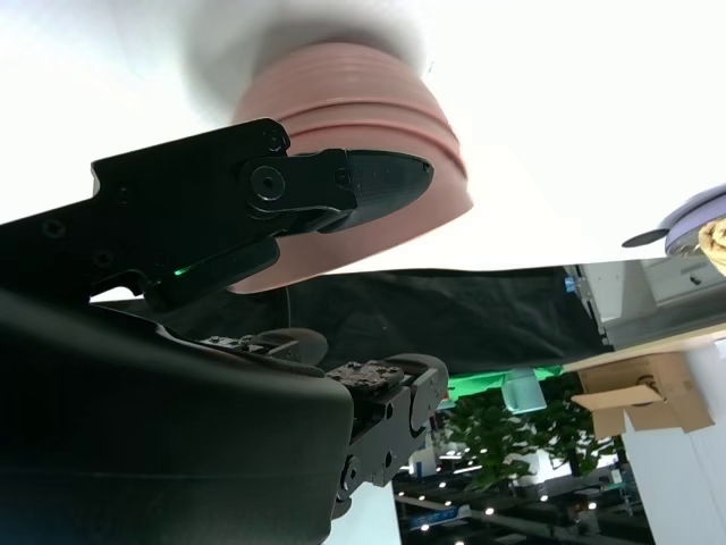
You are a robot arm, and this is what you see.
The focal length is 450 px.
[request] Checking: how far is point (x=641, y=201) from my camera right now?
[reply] approx. 18.9 in
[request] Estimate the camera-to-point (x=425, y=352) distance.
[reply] approx. 37.7 in
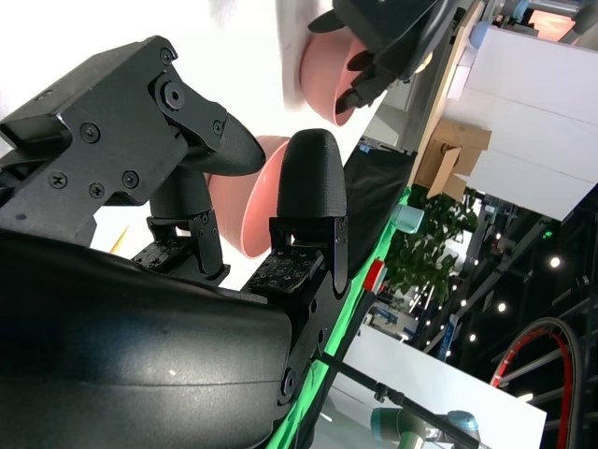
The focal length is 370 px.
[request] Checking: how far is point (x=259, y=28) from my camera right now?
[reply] approx. 12.7 in
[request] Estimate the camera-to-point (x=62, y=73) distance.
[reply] approx. 7.1 in
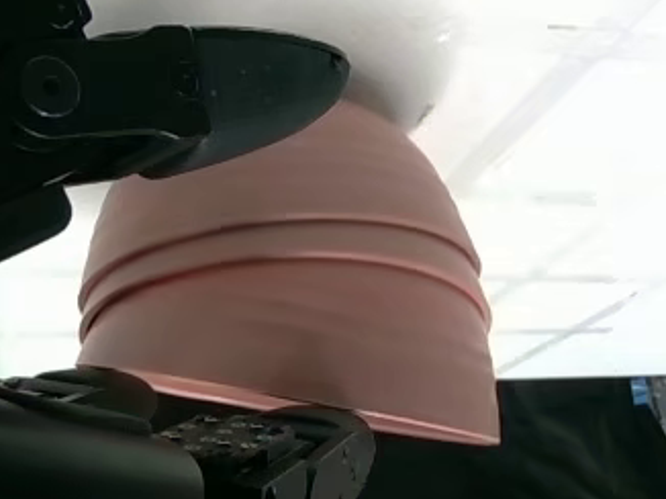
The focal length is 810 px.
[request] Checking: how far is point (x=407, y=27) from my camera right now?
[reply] approx. 9.4 in
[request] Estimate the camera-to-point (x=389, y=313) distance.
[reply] approx. 8.1 in
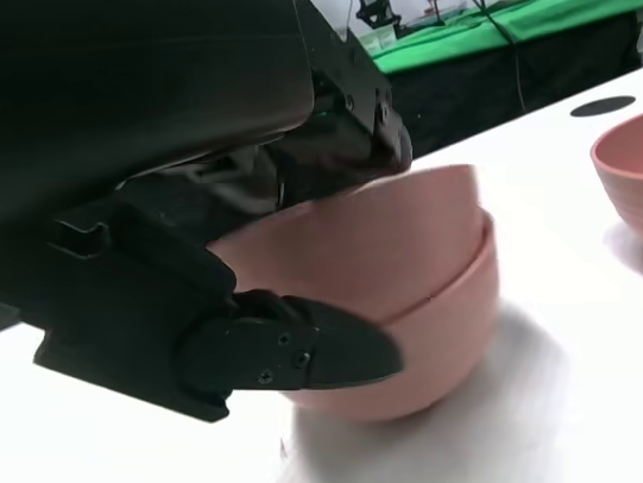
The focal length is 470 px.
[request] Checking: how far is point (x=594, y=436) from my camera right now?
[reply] approx. 6.4 in
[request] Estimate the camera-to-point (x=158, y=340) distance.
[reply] approx. 3.5 in
